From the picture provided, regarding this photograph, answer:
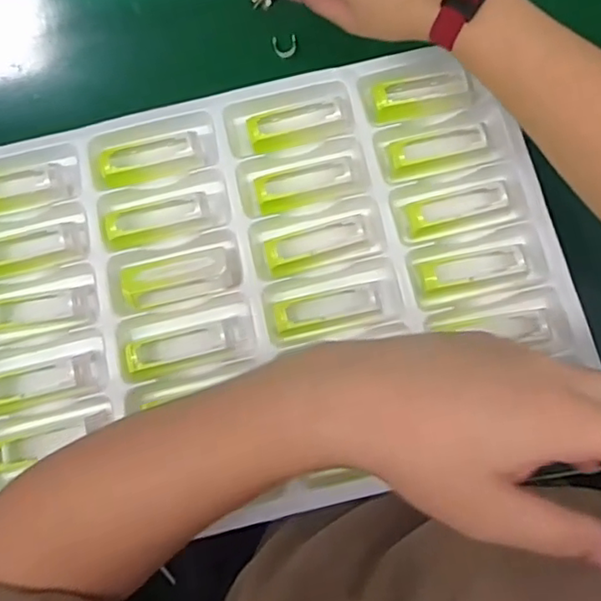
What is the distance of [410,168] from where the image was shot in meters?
0.466

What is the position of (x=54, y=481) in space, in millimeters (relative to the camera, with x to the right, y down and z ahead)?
(-125, 87, 341)

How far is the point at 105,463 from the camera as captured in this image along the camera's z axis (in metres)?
0.336

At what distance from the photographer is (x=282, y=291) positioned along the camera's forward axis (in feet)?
1.553

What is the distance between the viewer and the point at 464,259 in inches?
17.72

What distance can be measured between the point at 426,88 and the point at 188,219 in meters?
0.216

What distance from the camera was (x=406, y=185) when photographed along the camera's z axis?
46.9cm

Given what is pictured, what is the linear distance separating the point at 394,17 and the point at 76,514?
1.201ft

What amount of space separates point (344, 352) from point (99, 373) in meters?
0.248

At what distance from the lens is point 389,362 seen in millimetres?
286

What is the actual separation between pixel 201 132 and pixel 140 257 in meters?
0.112

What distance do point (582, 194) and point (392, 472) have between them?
24.0cm

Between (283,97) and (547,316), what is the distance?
0.871 feet

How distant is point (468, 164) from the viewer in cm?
46.6

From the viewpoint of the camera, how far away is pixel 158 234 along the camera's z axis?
0.476m

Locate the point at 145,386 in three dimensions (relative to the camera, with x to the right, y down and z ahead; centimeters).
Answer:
(-11.3, 5.7, 47.6)

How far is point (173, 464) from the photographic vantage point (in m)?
0.330

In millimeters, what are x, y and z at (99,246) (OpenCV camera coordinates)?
(-155, -48, 482)
